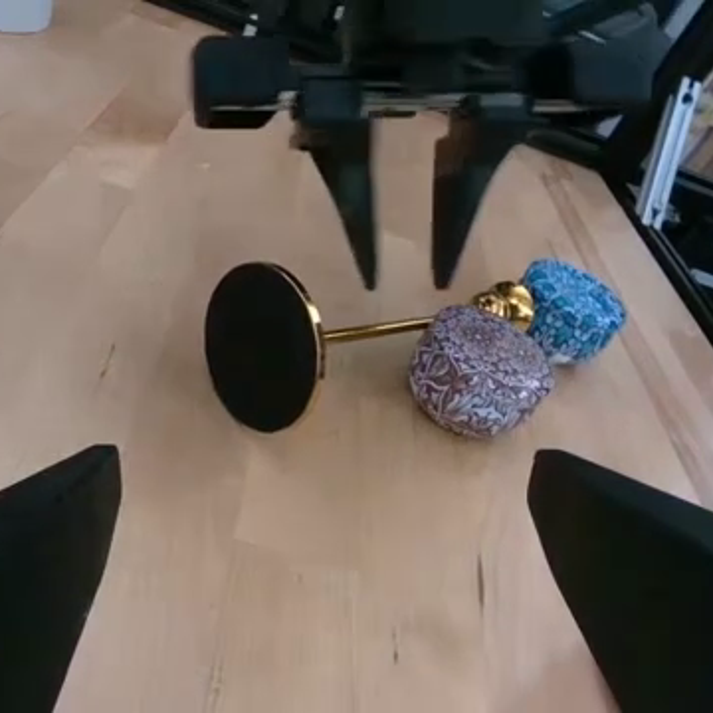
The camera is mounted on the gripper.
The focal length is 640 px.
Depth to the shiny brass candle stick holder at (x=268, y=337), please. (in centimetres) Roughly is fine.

24 cm

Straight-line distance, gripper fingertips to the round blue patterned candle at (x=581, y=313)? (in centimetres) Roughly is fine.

31 cm

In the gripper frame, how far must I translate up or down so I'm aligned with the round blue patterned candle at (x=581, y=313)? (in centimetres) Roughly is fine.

4 cm down

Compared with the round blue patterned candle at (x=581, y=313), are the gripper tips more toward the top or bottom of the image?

bottom

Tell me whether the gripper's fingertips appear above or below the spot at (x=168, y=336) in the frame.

below

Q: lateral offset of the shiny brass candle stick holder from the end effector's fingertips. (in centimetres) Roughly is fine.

1 cm to the left

